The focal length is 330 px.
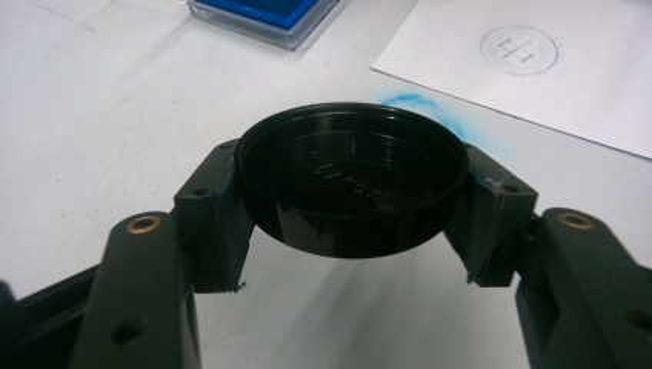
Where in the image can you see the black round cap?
(349, 188)

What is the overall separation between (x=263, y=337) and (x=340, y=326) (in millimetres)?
30

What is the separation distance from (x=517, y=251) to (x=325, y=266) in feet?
0.252

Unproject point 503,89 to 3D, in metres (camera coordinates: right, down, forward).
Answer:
(0.091, -0.049, 0.171)

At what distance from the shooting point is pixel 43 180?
17.5 cm

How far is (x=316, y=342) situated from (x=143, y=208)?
103 mm

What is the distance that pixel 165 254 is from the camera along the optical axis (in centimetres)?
6.4

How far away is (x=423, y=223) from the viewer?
7.6 centimetres

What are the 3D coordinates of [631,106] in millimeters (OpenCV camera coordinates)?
(145, -37, 158)

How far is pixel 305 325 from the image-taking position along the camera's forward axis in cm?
12.7

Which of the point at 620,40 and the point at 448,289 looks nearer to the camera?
the point at 448,289

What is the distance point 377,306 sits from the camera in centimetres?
12.7

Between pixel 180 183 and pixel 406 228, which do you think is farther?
pixel 180 183

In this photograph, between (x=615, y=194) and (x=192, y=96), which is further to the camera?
(x=192, y=96)

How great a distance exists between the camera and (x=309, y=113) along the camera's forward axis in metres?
0.107

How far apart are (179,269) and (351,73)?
156mm

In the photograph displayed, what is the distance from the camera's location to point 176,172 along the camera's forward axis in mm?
168

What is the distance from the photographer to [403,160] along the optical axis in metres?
0.105
